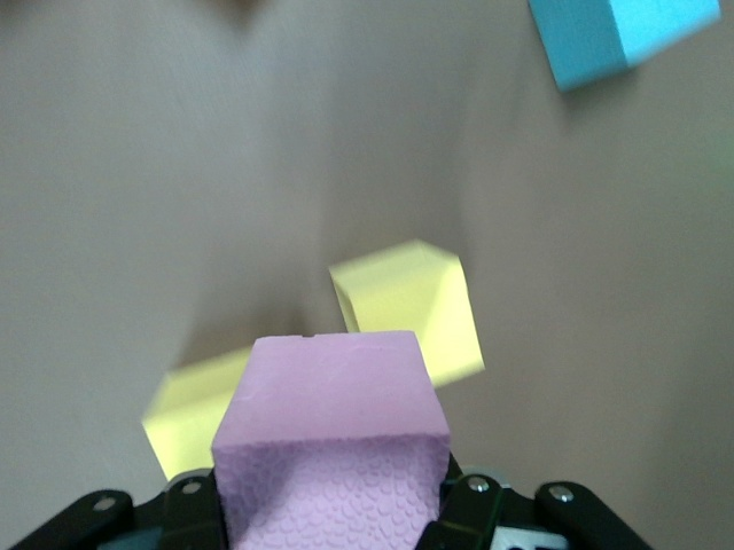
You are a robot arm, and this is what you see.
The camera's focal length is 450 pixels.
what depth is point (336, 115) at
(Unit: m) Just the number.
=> 0.254
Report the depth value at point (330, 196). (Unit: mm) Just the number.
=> 263
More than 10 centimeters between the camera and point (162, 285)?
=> yes
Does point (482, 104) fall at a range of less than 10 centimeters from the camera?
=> no
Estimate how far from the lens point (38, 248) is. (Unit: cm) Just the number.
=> 23.6
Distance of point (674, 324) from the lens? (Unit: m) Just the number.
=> 0.338
